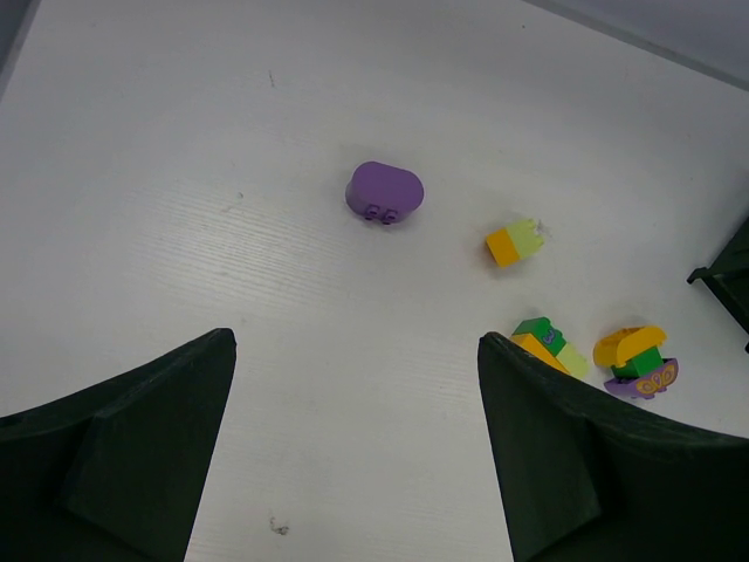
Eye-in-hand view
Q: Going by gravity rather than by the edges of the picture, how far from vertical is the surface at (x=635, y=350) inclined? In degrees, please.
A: ~87 degrees
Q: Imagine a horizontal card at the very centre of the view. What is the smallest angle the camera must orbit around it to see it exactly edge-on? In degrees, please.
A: ~71 degrees
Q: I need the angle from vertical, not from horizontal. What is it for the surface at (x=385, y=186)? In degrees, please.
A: ~89 degrees
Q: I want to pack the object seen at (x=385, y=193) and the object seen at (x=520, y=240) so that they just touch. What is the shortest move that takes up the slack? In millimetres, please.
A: ~68 mm
